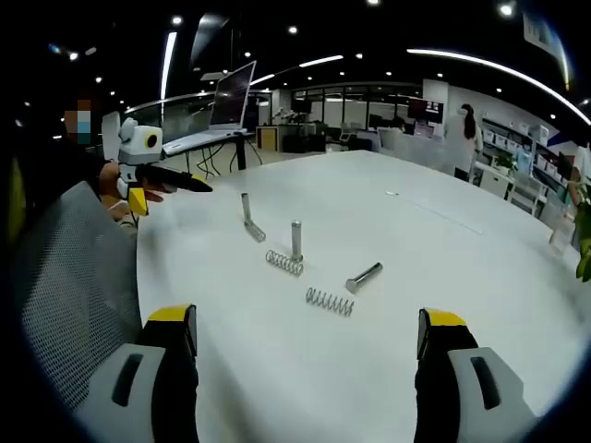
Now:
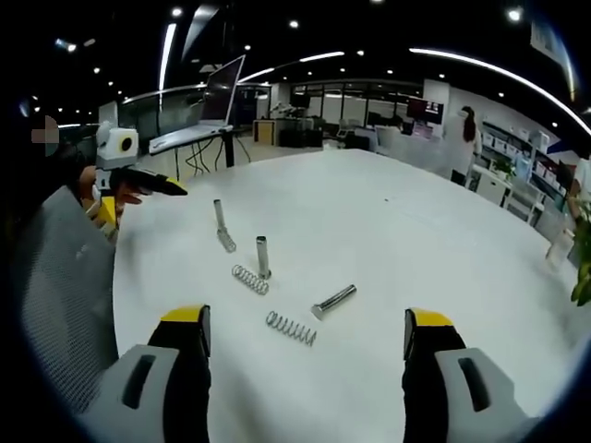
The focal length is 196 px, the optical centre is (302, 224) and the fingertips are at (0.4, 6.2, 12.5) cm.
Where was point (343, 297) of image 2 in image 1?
[372, 273]
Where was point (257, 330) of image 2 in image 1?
[293, 309]
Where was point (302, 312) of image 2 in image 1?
[336, 288]
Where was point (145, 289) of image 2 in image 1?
[171, 281]
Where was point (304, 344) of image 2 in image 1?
[341, 315]
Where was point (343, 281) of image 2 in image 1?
[369, 261]
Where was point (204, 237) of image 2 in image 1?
[230, 230]
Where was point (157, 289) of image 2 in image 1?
[186, 279]
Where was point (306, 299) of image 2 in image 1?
[337, 278]
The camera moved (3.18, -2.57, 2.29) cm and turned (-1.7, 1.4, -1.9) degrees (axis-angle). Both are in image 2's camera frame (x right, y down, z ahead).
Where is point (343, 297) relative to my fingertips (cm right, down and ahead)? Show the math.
In image 1: (372, 273)
Lens distortion: small
Without the rotation = (372, 273) rotated by (1.7, -1.4, 1.9) degrees = (365, 269)
Shift in y = 269 - 297 = -28 px
Pixels from centre = 269 - 224 = 45 px
Depth = (focal length × move down - pixels from centre × move ahead) / shift = (196 × (-2.57) - 45 × 2.29) / (-28) = (-503.72 - 103.05) / (-28) = -606.77 / (-28) = 21.7 cm
Right of the camera ≈ 4.9 cm
Down from the camera ≈ 8.7 cm
Offset = (right, down, depth) - fingertips = (4.9, 8.7, 21.7) - (0.4, 6.2, 12.5) = (4.5, 2.5, 9.2) cm
Between the fingers? no
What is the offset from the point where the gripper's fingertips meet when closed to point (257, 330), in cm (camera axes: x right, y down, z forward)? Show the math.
In image 1: (293, 309)
Lens distortion: too large to triangulate
Estimated depth ≈ 17.4 cm
Right of the camera ≈ -4.6 cm
Down from the camera ≈ 10.8 cm
Offset = (right, down, depth) - fingertips = (-4.6, 10.8, 17.4) - (0.4, 6.2, 12.5) = (-5.0, 4.6, 4.9) cm
Between the fingers? no
